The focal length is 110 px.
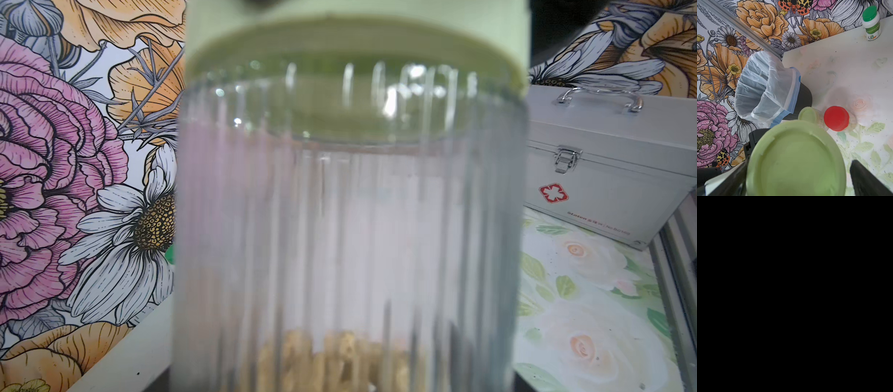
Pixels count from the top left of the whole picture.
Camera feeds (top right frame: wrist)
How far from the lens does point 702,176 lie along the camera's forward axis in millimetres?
171

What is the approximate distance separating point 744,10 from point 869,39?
1.925ft

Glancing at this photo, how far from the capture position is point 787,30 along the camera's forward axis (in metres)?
0.618

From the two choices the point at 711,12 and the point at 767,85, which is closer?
the point at 767,85

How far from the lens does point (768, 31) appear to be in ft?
2.168

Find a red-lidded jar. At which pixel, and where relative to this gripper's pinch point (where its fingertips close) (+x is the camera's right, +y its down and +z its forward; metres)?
[836, 118], offset (0.117, 0.002, 0.219)

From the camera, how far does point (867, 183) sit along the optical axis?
6.6 centimetres

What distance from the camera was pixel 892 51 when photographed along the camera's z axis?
371mm

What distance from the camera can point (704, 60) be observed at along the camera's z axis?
55.7cm

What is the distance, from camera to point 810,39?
0.632 m

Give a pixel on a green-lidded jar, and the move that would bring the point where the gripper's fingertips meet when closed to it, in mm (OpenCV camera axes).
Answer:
(808, 114), offset (40, -2, 284)

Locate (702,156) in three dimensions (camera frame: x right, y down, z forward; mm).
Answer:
(-453, 269, 554)

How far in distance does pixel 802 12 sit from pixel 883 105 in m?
0.479

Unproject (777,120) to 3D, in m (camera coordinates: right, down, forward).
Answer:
(-0.058, 0.074, 0.382)

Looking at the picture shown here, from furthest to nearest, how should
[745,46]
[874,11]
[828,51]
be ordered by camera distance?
[745,46] > [828,51] > [874,11]

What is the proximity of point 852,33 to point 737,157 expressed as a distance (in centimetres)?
86.6

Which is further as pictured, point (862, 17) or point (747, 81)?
point (747, 81)

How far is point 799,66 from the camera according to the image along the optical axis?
2.170ft

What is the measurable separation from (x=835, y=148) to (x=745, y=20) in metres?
0.751
